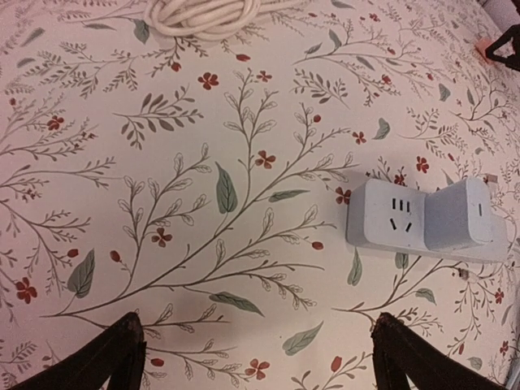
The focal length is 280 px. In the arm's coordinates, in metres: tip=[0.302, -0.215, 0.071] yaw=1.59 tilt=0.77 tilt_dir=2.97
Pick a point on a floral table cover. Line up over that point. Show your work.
Floral table cover: at (181, 174)
Where the gripper would land: (237, 311)
Gap right in the image ≈ -0.039 m
Gap up in the image ≈ 0.087 m
Image right, in the arm's axes = (cos(yaw), sin(yaw)) = (cos(1.59), sin(1.59)) = (-0.019, 1.000)
Image up, in the arm's axes = (-sin(yaw), cos(yaw)) = (-1.000, -0.019)
Move = gap right · image right + gap up · image up = -0.039 · (-0.019, 1.000) + 0.087 · (-1.000, -0.019) = (-0.086, -0.041) m
Goal = tip + move = (0.302, -0.215) + (-0.086, -0.041) = (0.216, -0.256) m
Distance to move = √((-0.086)² + (-0.041)²) = 0.095 m
Lined up to begin with (within 0.02 m)? 0.095 ≥ 0.02, so no
